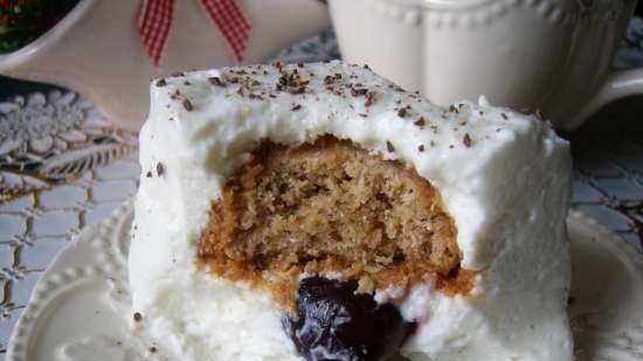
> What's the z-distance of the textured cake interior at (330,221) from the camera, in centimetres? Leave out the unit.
22.6
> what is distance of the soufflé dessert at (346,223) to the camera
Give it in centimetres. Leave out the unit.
22.6
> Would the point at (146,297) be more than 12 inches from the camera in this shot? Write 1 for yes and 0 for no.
0
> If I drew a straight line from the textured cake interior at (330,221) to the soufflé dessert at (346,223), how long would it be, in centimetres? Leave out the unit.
0.3
